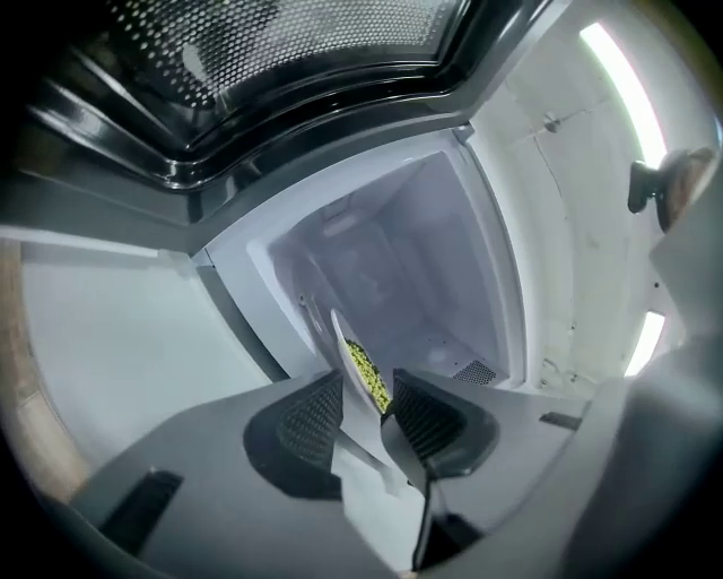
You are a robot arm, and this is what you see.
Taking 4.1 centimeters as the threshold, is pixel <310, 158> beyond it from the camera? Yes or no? Yes.
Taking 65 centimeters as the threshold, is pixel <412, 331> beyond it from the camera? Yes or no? No.
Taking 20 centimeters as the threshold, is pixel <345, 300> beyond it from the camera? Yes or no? Yes.
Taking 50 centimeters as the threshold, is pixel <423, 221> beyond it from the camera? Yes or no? No.
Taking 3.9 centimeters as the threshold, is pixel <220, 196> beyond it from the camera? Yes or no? Yes.
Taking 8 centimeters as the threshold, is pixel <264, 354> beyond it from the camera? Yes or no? Yes.
